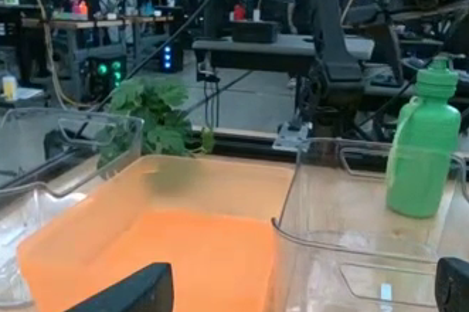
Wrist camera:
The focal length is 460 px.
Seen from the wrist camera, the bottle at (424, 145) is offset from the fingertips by sixteen centimetres right.
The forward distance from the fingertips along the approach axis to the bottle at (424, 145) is thirty-eight centimetres.
